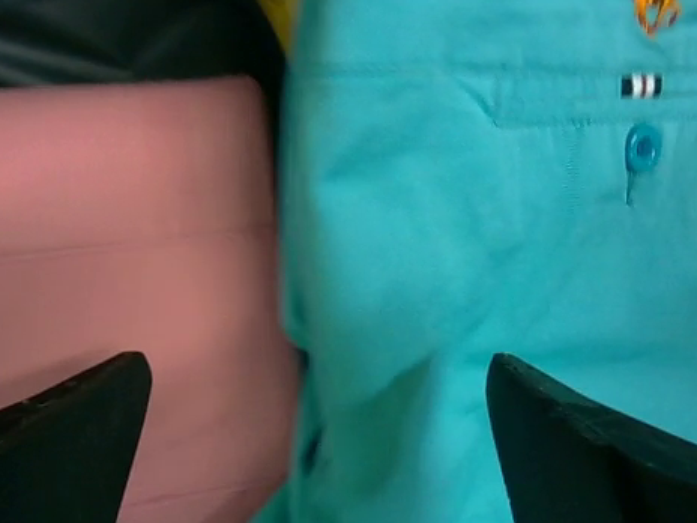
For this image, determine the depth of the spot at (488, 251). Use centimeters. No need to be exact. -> 19 centimeters
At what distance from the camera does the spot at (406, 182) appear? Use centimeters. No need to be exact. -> 17 centimeters
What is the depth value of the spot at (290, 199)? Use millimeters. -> 167 millimeters
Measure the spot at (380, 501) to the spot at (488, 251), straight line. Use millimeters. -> 84 millimeters
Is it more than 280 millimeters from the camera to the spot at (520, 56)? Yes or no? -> No
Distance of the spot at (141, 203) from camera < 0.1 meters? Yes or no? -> No
